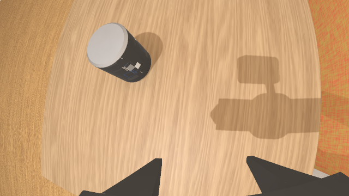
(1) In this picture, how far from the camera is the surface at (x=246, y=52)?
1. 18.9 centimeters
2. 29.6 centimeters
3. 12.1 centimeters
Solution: 2.
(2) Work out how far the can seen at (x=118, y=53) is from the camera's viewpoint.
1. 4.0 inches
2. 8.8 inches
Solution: 2.
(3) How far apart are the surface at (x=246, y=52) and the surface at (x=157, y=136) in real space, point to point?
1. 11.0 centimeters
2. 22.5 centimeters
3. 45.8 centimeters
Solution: 2.
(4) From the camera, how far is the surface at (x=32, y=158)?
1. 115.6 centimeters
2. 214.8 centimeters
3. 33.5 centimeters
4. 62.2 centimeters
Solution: 1.
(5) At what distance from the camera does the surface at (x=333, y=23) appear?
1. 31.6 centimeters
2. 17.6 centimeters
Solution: 1.
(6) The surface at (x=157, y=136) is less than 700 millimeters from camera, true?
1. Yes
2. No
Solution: 1.
